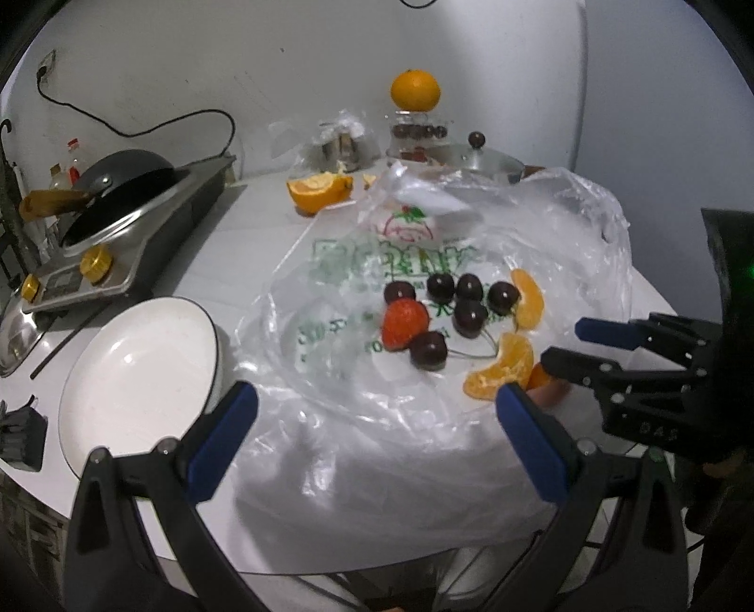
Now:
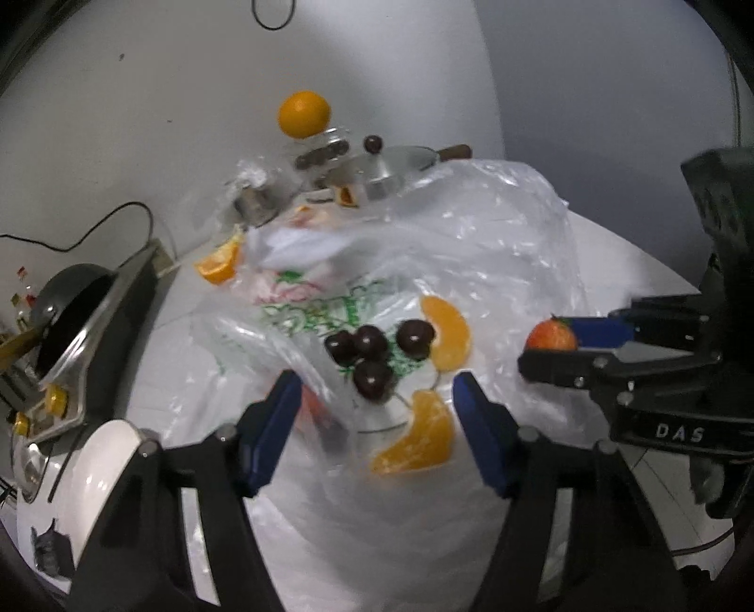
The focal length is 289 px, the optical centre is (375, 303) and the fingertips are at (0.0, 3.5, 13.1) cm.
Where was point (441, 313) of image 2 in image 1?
[526, 284]
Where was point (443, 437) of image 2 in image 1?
[533, 367]
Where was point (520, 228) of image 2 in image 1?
[592, 235]
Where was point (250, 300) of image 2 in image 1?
[367, 223]
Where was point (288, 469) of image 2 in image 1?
[365, 377]
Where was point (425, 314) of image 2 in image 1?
[513, 281]
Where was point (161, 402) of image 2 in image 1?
[226, 296]
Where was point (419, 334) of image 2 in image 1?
[509, 293]
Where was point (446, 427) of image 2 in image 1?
[533, 362]
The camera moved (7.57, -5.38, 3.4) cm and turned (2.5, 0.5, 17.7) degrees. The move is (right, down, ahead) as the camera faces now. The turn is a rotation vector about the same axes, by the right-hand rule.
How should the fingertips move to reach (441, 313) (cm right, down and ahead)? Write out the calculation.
Match in image 1: (526, 284)
Lens distortion: too large to triangulate
Estimated depth ≈ 20.0 cm
Right of the camera = (x - centre x) * depth / focal length = (441 - 375) * 20.0 / 289 = 4.6 cm
Down from the camera = (y - centre y) * depth / focal length = (313 - 303) * 20.0 / 289 = 0.7 cm
Offset = (right, down, depth) - fingertips = (4.6, 0.7, 20.0) - (0.0, 3.5, 13.1) = (4.6, -2.8, 6.9) cm
Between the fingers? no
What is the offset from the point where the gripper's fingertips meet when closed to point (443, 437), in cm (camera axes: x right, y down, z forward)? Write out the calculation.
Match in image 1: (533, 367)
Lens distortion: too large to triangulate
Estimated depth ≈ 13.7 cm
Right of the camera ≈ 3.5 cm
Down from the camera ≈ 7.0 cm
Offset = (right, down, depth) - fingertips = (3.5, 7.0, 13.7) - (0.0, 3.5, 13.1) = (3.5, 3.5, 0.6) cm
Between the fingers? no
